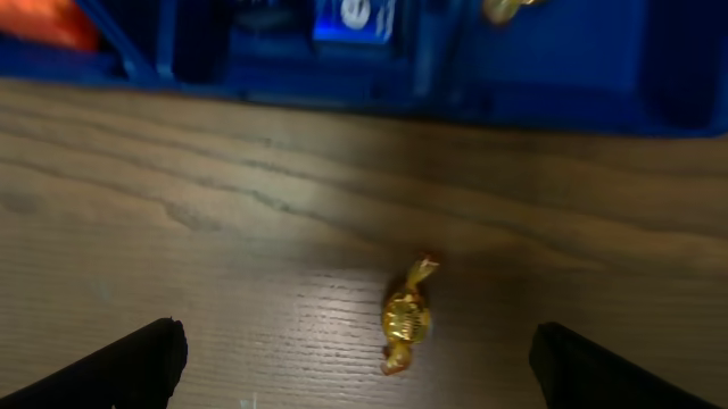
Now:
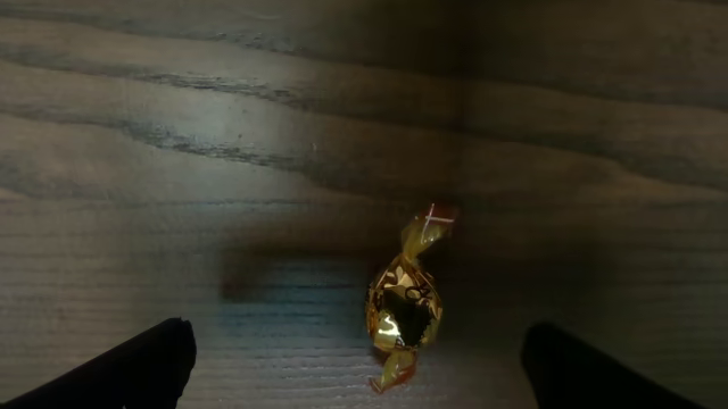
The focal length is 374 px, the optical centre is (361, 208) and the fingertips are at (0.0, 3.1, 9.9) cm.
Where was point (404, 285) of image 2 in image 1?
[407, 300]
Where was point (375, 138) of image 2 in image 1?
[395, 213]
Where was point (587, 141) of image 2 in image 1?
[519, 227]
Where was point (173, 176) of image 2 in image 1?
[276, 225]
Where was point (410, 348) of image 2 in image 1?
[407, 341]
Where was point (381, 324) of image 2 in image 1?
[391, 325]
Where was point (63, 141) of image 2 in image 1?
[217, 198]
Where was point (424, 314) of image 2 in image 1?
[417, 319]
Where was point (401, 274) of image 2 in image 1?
[406, 295]
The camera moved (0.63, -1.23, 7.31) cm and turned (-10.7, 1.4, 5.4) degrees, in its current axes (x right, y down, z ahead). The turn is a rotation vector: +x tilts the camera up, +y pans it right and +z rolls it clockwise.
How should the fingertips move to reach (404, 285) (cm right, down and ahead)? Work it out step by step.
Same point in image 1: (407, 300)
Lens distortion: small
Corrected for the turn = (407, 300) rotated by (10.7, -1.4, -5.4) degrees = (402, 224)
Shift in y = 224 − 285 = -61 px
Pixels from centre = 224 − 208 = 16 px
Depth = (focal length × move down − pixels from centre × move ahead) ÷ shift = (374 × (-1.23) − 16 × 7.31) ÷ (-61) = (-460.02 − 116.96) ÷ (-61) = -576.98 ÷ (-61) = 9.5 cm
Right of the camera = (x − centre x) × depth ÷ focal length = (404 − 361) × 9.5 ÷ 374 = 1.1 cm
Down from the camera = (y − centre y) × depth ÷ focal length = (285 − 208) × 9.5 ÷ 374 = 2.0 cm
Offset = (right, down, depth) − fingertips = (1.1, 2.0, 9.5) − (0.0, 3.1, 9.9) = (1.1, -1.1, -0.4) cm
Between the fingers? maybe
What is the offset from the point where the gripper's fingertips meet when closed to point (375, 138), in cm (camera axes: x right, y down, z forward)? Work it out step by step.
Same point in image 1: (395, 213)
Lens distortion: small
Corrected for the turn = (395, 213) rotated by (10.7, -1.4, -5.4) degrees = (383, 140)
Shift in x = 383 − 375 = 8 px, too small to triangulate
Estimated depth ≈ 10.2 cm
Right of the camera = (x − centre x) × depth ÷ focal length = (375 − 361) × 10.2 ÷ 374 = 0.4 cm
Down from the camera = (y − centre y) × depth ÷ focal length = (138 − 208) × 10.2 ÷ 374 = -1.9 cm
Offset = (right, down, depth) − fingertips = (0.4, -1.9, 10.2) − (0.0, 3.1, 9.9) = (0.4, -5.0, 0.3) cm
Between the fingers? no
